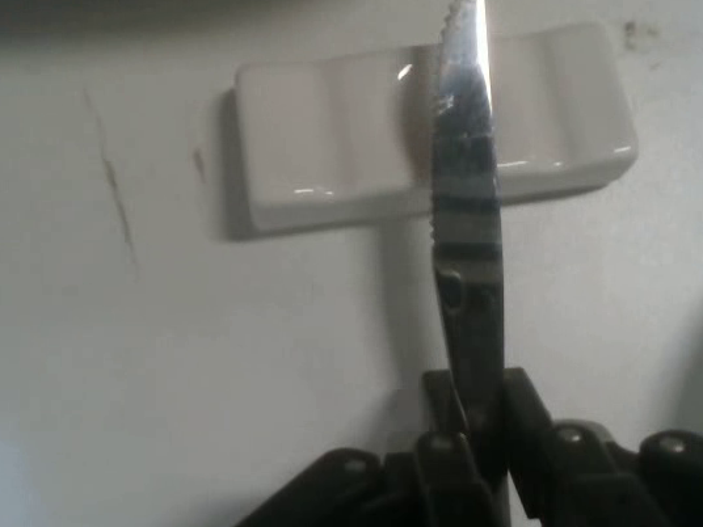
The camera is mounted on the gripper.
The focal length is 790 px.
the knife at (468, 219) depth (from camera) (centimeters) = 17.6
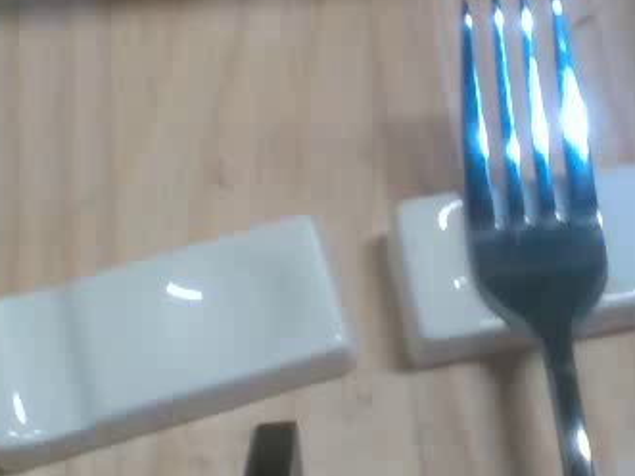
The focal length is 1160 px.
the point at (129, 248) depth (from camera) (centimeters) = 26.2
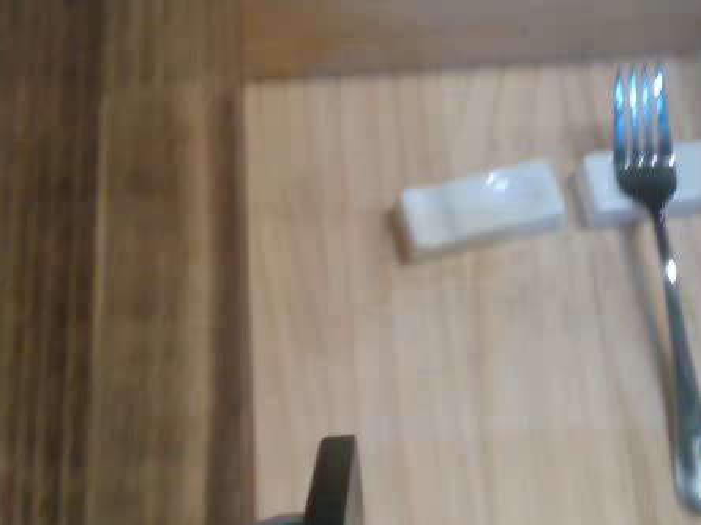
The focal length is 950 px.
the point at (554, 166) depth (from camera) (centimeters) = 47.4
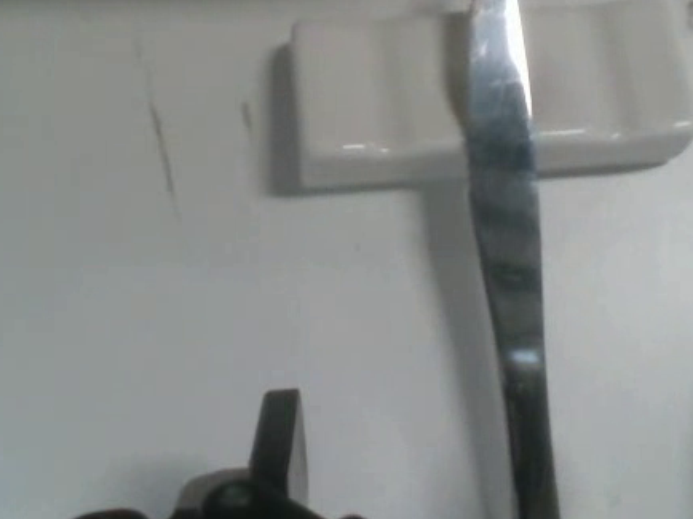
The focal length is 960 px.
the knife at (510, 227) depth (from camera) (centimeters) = 23.8
